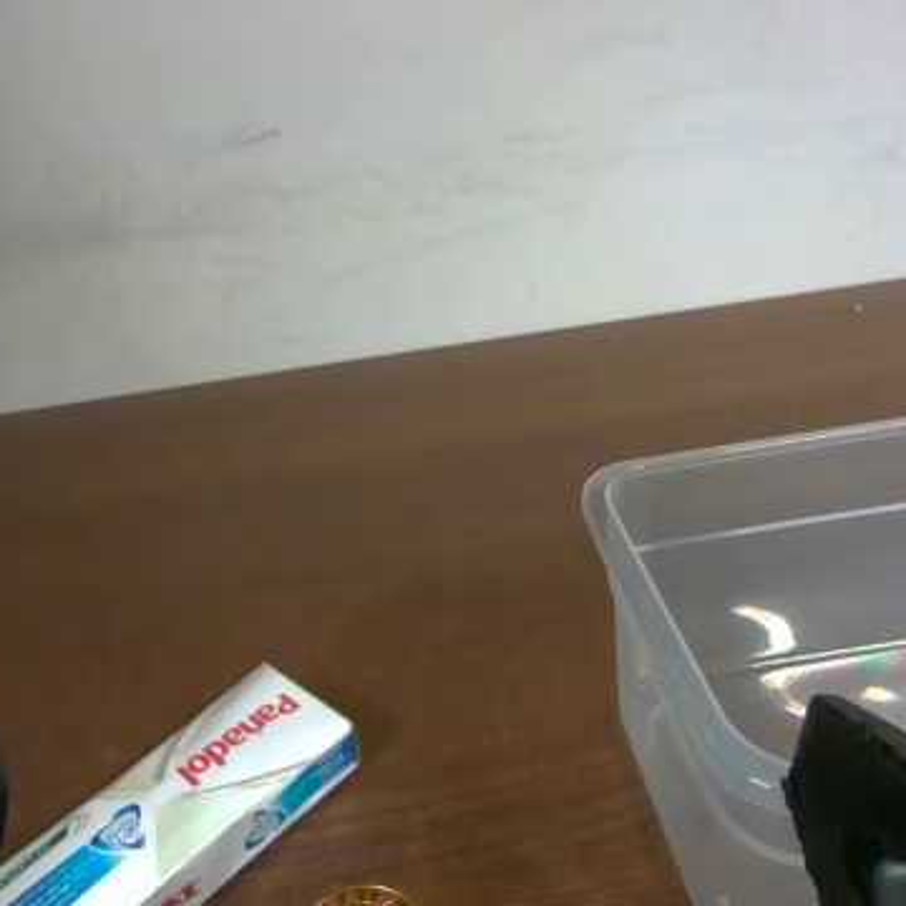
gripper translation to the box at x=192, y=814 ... 7 centimetres left; 14 centimetres down; 11 centimetres forward
